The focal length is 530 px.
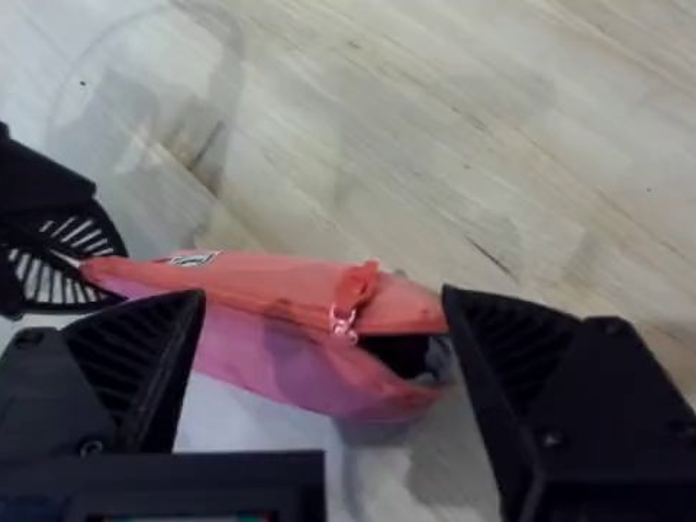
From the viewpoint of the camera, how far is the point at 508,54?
33.5cm

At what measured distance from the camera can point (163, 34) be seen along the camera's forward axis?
1.385 feet

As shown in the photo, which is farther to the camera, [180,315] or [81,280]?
[81,280]

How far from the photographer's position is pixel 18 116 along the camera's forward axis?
0.461 metres

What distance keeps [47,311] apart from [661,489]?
30.4 centimetres

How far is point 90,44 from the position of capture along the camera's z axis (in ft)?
1.461

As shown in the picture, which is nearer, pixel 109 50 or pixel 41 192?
pixel 41 192

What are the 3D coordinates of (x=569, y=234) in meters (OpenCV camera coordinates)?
(0.125, -0.015, 0.309)

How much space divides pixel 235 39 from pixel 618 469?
0.387 m

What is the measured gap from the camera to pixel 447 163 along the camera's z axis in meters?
0.336

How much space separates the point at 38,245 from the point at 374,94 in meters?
0.231

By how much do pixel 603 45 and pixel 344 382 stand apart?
0.247 meters

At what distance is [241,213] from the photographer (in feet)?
1.234

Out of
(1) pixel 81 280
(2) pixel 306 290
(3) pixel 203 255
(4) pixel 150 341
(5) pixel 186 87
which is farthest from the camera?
(5) pixel 186 87

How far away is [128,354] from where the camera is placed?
0.469 feet

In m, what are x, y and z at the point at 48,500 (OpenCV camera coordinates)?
(-0.053, 0.043, 0.091)

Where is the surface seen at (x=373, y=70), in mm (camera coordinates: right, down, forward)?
(17, -130, 361)

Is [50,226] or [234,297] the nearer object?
[234,297]

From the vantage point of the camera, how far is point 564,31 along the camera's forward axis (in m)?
0.326

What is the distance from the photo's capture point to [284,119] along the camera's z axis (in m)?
0.376

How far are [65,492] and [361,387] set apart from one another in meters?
0.165

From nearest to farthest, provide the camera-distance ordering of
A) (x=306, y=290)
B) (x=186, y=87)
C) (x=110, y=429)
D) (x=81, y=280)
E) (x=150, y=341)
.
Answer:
(x=110, y=429), (x=150, y=341), (x=306, y=290), (x=81, y=280), (x=186, y=87)

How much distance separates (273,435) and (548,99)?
27.1 cm
